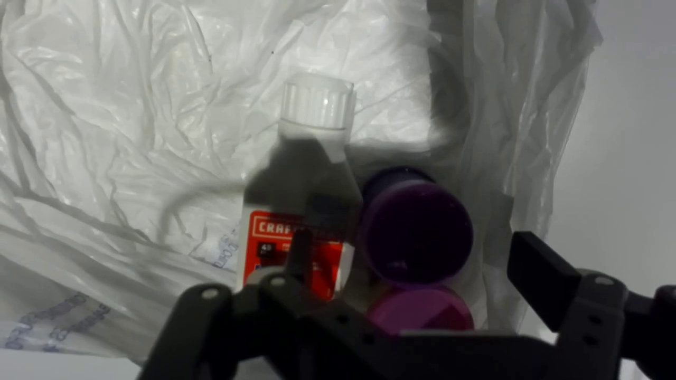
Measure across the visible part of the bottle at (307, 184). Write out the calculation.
Physical size ≈ 5.8 cm
Opposite edges: (250, 177), (359, 192)
Size in pixels = sqrt((359 - 250)^2 + (192 - 177)^2) = 110 px
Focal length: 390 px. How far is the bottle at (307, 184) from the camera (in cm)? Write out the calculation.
Distance from the camera = focal length * physical size / size in pixels = 390 * 5.8 / 110 = 20.6 cm
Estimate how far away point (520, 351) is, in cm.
9.0
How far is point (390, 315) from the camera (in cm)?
17.9
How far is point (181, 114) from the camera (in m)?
0.195
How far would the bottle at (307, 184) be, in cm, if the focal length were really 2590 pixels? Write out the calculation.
Distance from the camera = focal length * physical size / size in pixels = 2590 * 5.8 / 110 = 136.6 cm
